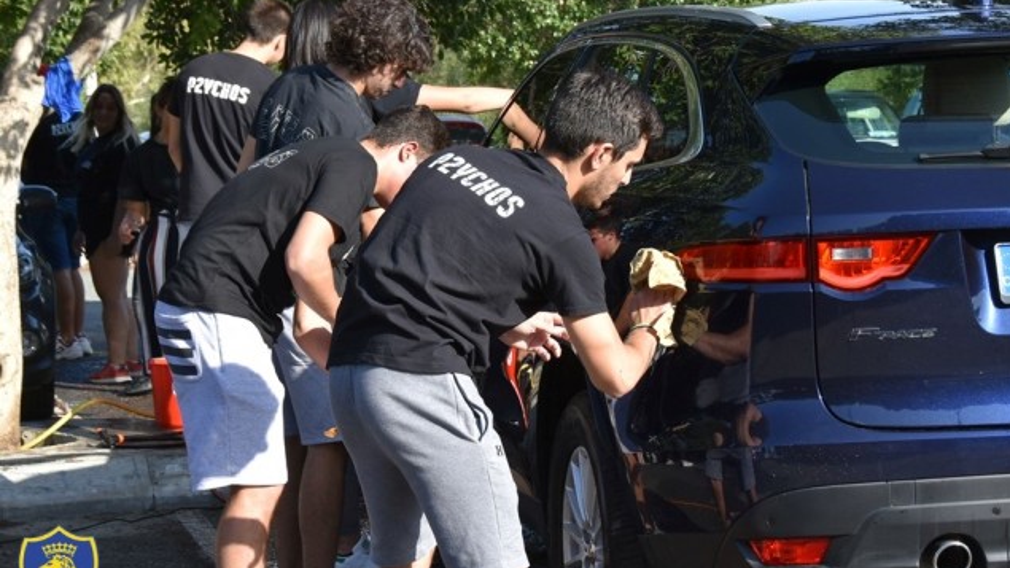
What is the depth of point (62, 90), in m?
7.89
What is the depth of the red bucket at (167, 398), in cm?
748.4
